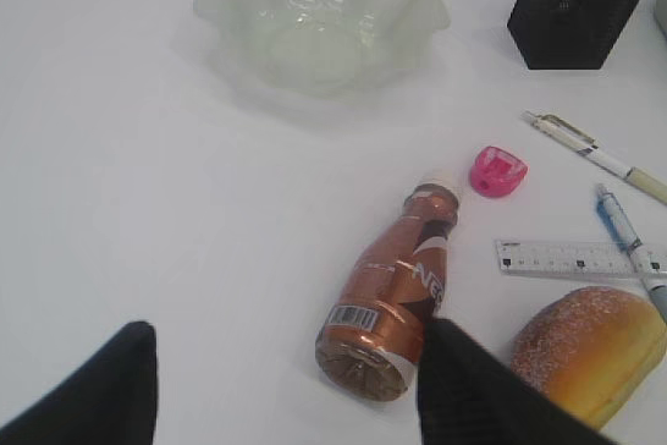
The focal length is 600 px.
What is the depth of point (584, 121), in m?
0.52
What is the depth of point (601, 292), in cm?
35.0
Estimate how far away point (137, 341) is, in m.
0.11
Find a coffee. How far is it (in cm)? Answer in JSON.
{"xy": [393, 297], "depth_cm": 33.9}
